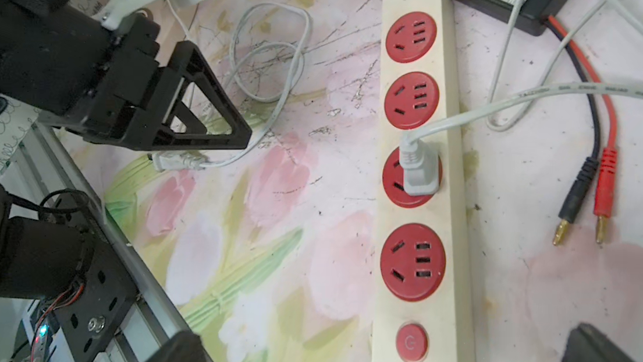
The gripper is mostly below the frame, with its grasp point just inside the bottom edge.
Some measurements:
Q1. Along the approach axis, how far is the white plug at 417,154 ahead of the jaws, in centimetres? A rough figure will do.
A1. 11 centimetres.

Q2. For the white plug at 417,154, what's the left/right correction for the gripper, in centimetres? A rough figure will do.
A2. 2 centimetres to the right.

